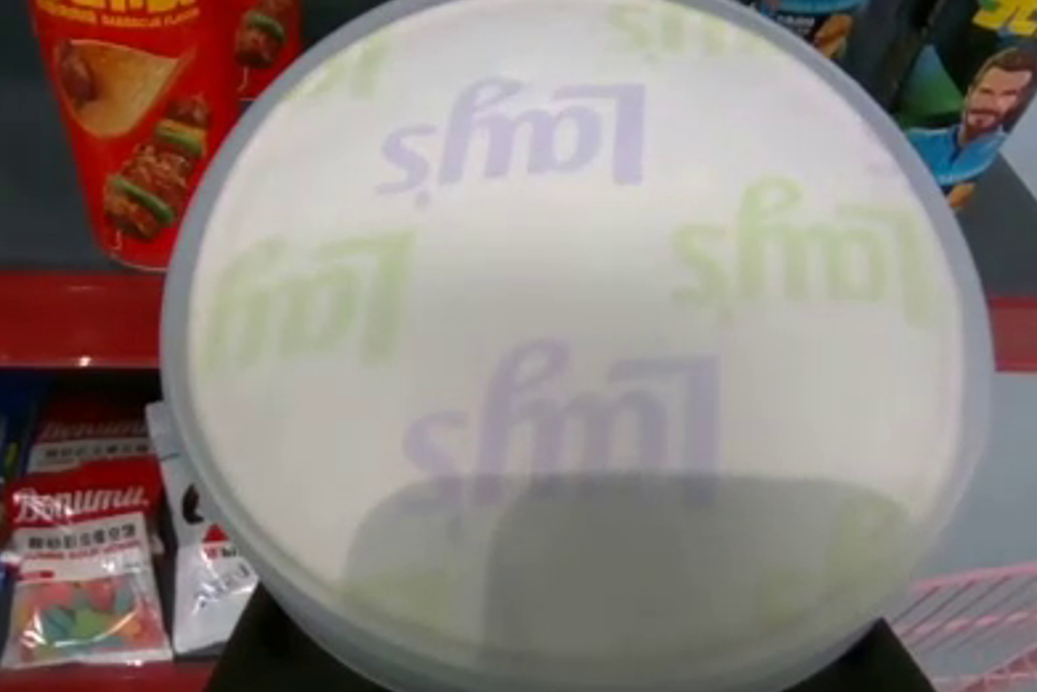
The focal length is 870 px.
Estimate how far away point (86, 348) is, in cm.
36.9
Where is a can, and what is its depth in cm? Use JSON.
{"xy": [131, 6], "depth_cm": 27.2}
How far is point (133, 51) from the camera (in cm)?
28.4
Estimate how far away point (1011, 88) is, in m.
0.354
